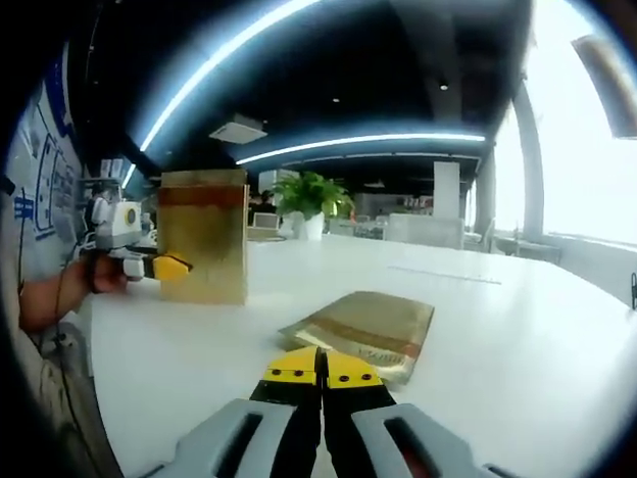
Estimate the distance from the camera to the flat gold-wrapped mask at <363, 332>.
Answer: Looking through the camera, the flat gold-wrapped mask at <363, 332> is about 0.6 feet away.
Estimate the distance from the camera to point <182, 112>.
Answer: Looking through the camera, point <182, 112> is about 9.6 feet away.
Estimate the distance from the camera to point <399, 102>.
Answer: Looking through the camera, point <399, 102> is about 9.3 feet away.
